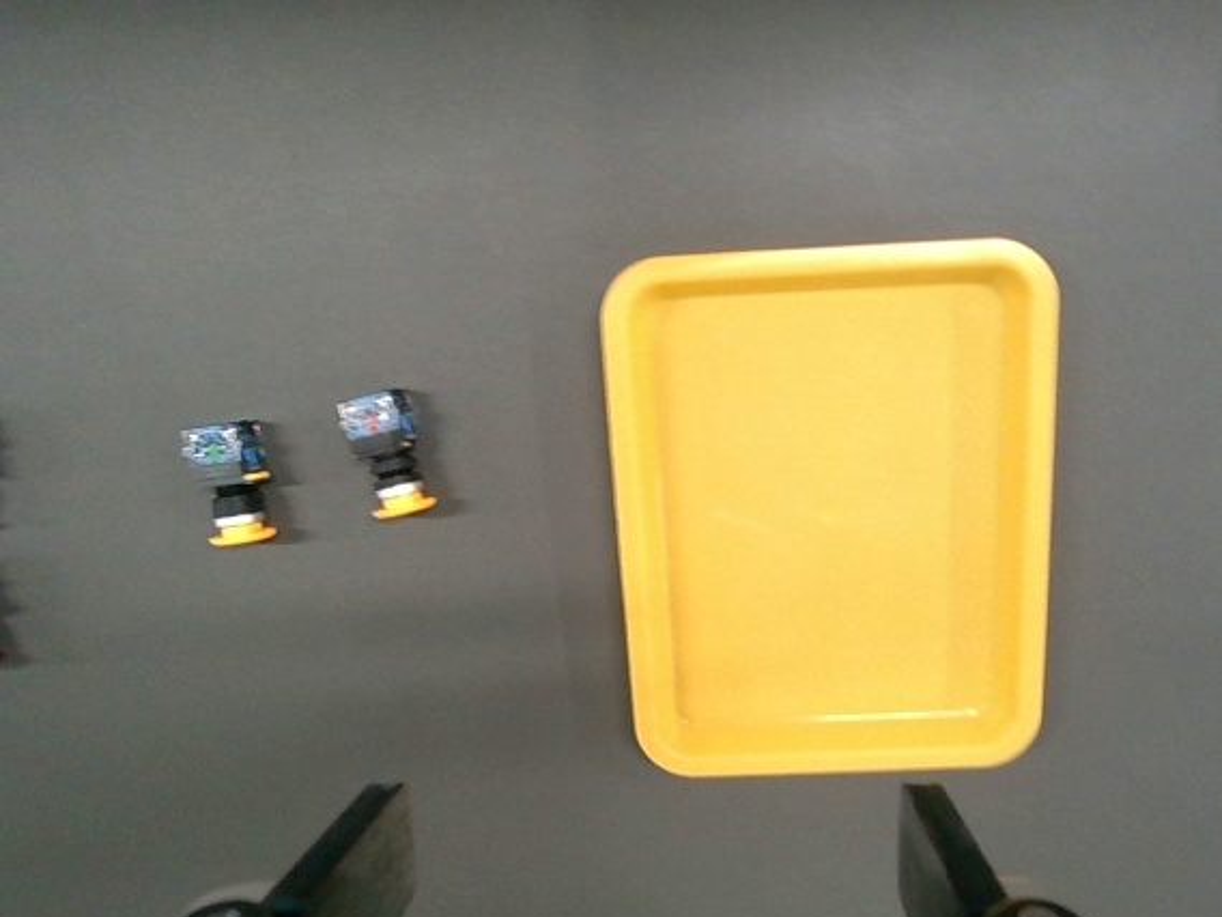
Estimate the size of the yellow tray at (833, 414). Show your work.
Actual size: about 33.4 cm
Edge pixels: (826, 247), (853, 770)
Size in pixels = sqrt((853 - 826)^2 + (770 - 247)^2) = 524 px
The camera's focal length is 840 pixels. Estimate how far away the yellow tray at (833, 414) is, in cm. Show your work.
Depth = focal length * actual size / size in pixels = 840 * 33.4 / 524 = 53.5 cm
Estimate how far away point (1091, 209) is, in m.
0.494
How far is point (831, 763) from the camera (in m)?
0.556
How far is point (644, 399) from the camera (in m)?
0.516
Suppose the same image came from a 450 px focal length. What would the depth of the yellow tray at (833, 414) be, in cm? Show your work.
Depth = focal length * actual size / size in pixels = 450 * 33.4 / 524 = 28.7 cm
